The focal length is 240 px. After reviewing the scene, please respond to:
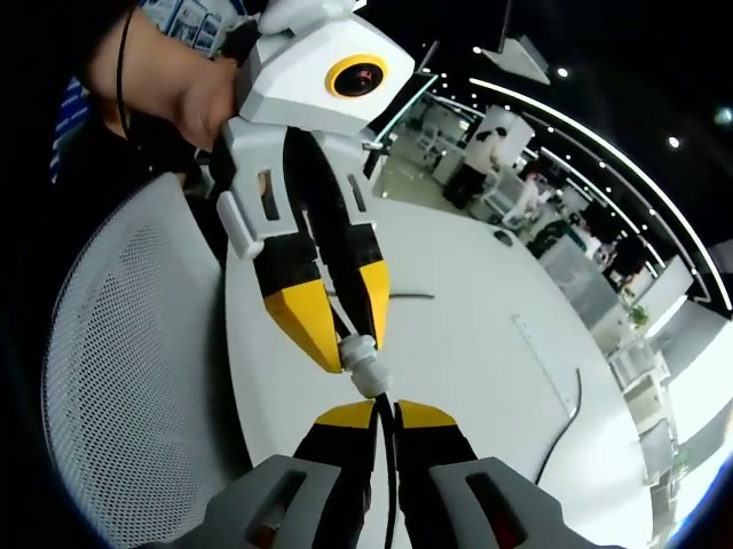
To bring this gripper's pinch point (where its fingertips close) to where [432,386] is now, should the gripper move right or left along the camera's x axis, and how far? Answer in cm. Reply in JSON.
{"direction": "right", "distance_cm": 7.3}

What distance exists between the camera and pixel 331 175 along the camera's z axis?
123mm

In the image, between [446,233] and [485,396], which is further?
[446,233]

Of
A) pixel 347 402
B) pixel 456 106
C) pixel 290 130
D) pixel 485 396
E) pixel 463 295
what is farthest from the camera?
pixel 456 106

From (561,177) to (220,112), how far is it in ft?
12.633

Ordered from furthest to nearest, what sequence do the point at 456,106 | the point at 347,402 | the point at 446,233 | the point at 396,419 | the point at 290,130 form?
the point at 456,106 → the point at 446,233 → the point at 347,402 → the point at 290,130 → the point at 396,419

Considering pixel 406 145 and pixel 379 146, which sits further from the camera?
pixel 406 145

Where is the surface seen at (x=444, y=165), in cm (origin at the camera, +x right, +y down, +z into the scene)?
(118.0, -209.9, 376.6)

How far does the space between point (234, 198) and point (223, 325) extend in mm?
245

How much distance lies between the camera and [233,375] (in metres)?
0.217

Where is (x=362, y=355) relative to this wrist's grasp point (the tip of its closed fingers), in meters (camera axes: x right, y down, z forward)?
(-0.011, -0.029, -0.014)

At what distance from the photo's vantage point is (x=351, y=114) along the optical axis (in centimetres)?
10.4

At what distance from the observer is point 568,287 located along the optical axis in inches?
34.13

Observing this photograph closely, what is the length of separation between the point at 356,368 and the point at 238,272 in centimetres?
28.2

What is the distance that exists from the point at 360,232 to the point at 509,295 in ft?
1.968

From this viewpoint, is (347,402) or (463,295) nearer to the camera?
(347,402)

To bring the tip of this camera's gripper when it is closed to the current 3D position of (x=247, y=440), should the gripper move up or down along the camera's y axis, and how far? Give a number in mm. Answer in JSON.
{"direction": "down", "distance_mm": 93}

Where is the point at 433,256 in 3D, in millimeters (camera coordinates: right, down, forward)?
(131, -66, 556)

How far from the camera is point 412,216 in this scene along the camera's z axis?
2.199 feet

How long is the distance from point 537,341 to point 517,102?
17.991ft

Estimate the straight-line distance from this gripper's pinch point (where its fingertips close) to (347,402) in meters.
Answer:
0.153

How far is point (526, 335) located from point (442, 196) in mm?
3425

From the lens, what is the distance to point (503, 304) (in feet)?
1.794

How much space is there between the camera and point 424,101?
417.6cm

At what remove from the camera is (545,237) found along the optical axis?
2.103m

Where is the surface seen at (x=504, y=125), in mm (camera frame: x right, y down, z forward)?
(2632, -3318, 3708)

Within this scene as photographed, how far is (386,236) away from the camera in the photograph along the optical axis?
0.532 meters
